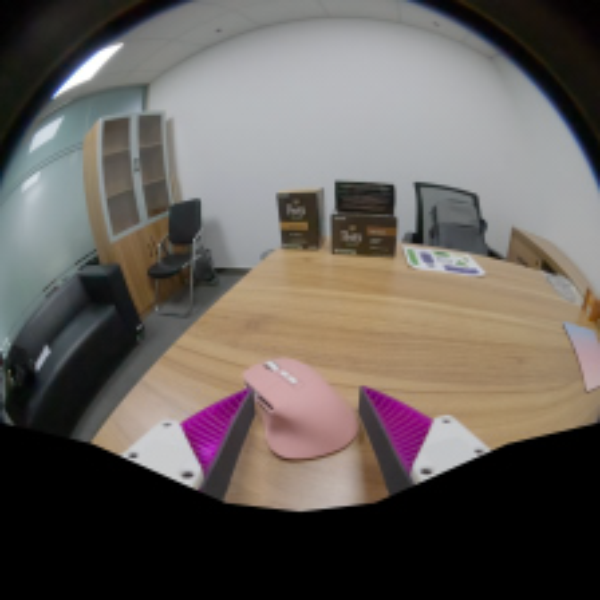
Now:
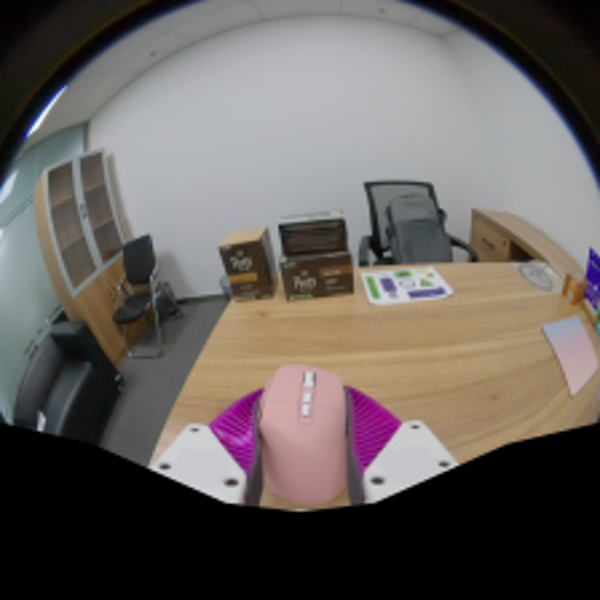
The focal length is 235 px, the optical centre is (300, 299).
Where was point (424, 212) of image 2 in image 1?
[467, 219]
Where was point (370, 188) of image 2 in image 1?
[419, 188]
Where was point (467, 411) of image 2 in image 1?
[494, 363]
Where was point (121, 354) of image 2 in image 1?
[148, 308]
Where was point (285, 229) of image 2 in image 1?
[340, 186]
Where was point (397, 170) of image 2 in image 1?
[447, 178]
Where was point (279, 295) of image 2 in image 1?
[325, 249]
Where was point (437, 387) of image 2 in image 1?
[467, 337]
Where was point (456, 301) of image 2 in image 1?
[488, 281]
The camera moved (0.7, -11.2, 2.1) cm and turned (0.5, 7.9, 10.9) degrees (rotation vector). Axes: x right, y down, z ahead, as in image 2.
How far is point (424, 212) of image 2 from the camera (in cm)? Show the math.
In image 1: (467, 219)
Lens distortion: too large to triangulate
Depth by eye ~ 102.2 cm
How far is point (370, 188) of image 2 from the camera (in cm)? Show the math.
In image 1: (419, 188)
Lens distortion: too large to triangulate
Depth by eye ~ 114.5 cm
